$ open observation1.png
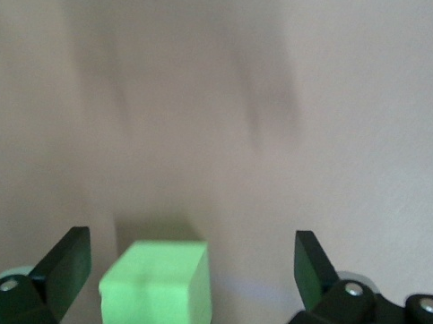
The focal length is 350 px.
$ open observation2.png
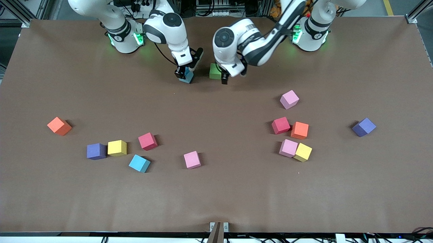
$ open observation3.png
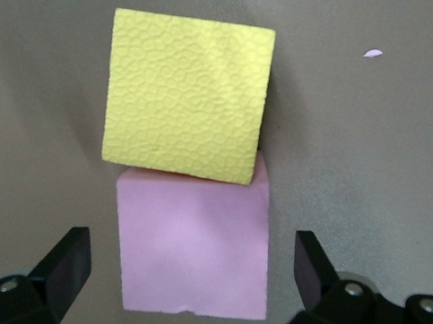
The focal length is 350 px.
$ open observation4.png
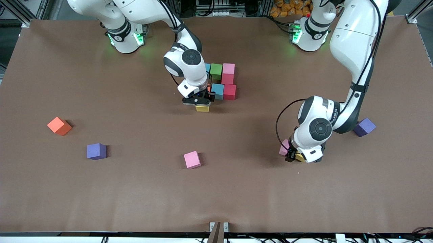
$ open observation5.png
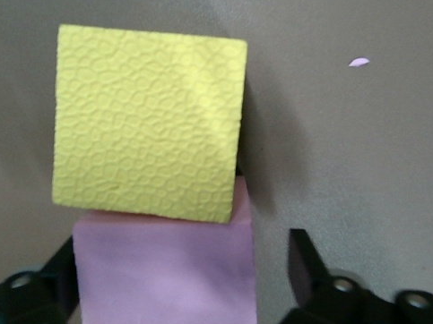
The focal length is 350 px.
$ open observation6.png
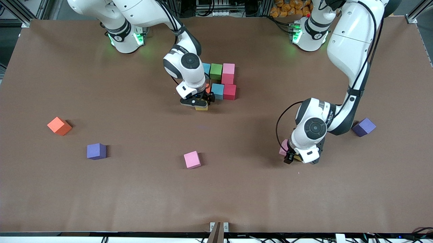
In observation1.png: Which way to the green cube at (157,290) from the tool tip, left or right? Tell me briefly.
Left for the green cube at (157,290).
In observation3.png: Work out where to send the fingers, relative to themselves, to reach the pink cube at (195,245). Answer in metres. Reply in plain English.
Should be 0.002 m to the right, 0.010 m up and 0.019 m back.
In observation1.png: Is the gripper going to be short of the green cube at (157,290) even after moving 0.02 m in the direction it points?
Yes
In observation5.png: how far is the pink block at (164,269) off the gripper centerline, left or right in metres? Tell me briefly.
About 0.007 m to the left, I think.
